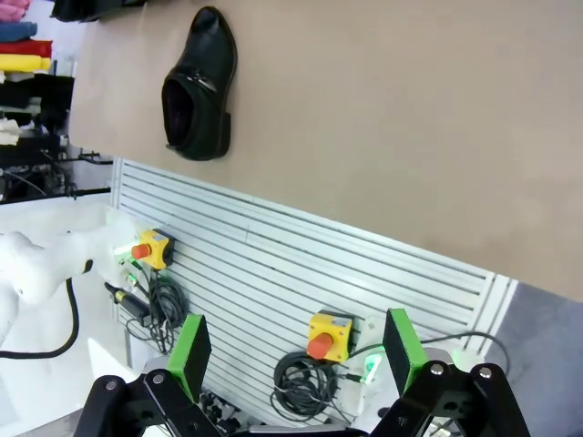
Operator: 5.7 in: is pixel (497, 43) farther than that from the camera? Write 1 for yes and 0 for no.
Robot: 1
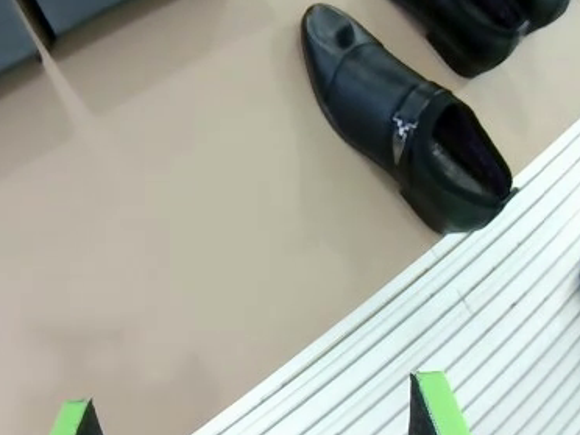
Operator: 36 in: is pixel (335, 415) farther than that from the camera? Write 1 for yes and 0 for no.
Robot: 0
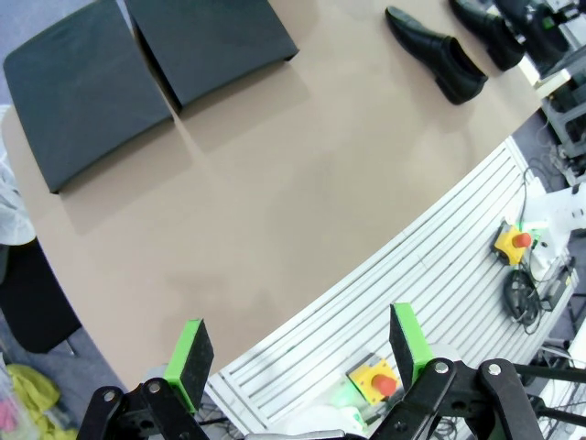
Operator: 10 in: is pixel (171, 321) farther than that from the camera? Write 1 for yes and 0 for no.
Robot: 1
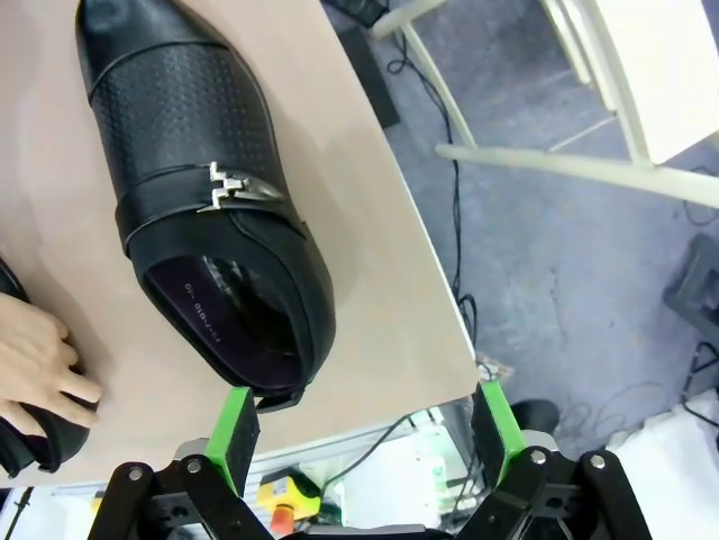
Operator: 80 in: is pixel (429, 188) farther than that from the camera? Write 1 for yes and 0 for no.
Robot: 0
